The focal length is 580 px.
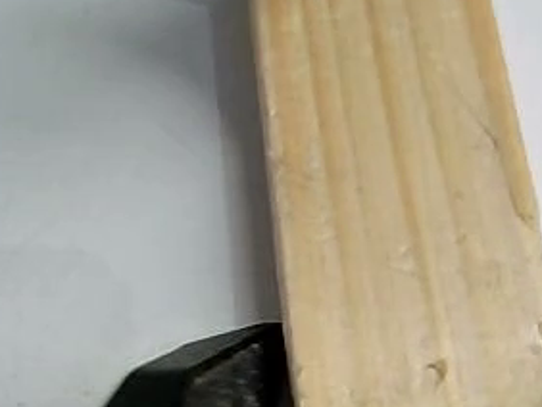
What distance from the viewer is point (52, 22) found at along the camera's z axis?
0.455 feet

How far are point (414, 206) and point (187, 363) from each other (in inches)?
1.72

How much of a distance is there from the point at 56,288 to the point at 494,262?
0.08 metres

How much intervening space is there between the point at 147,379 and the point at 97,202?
0.182 ft

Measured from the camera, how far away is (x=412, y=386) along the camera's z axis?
0.08 meters

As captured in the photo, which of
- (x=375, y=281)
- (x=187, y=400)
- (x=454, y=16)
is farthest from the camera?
(x=454, y=16)

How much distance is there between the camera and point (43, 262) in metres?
0.12

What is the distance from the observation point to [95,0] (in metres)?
0.14

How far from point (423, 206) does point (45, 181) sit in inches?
2.79

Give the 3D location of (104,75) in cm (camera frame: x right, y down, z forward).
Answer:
(-3.1, -2.4, 13.2)

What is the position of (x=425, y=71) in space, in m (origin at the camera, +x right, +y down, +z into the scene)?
(0.028, -0.024, 0.108)

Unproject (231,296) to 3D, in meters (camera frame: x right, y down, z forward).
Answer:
(-0.007, 0.017, 0.112)

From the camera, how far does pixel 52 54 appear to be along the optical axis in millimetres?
135

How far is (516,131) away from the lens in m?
0.10

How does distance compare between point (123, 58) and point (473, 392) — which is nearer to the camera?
point (473, 392)

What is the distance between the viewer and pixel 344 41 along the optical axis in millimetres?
113

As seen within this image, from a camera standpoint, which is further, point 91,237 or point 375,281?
point 91,237

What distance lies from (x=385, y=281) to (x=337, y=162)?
22mm

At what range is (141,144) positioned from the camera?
12.5 centimetres

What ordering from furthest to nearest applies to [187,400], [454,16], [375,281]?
[454,16] > [375,281] > [187,400]

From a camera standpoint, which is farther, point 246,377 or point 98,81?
point 98,81

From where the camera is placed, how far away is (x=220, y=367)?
76 mm

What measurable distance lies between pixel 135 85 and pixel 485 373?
89mm
